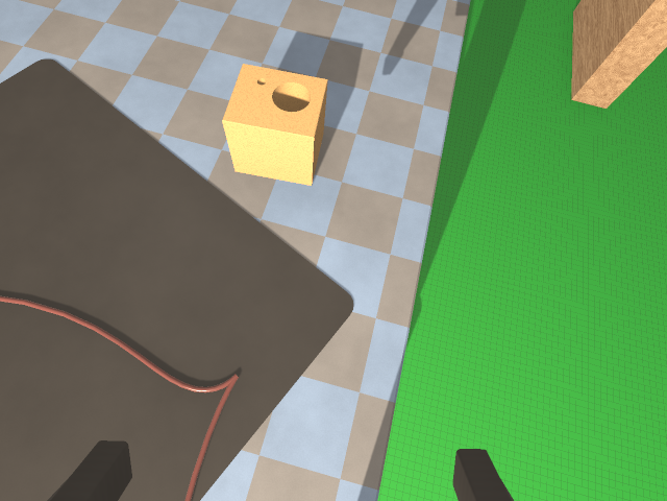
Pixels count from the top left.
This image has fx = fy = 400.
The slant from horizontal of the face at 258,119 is 0 degrees.
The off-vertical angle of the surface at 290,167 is 0 degrees.
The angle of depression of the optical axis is 66 degrees.
